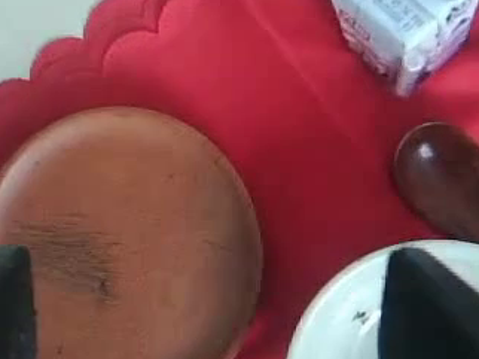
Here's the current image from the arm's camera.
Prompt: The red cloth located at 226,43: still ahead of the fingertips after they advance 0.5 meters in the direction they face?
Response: No.

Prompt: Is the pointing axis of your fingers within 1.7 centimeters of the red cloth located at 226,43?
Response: No.

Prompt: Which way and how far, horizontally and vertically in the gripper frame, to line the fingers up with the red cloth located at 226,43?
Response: 0.015 meters right and 0.035 meters down.

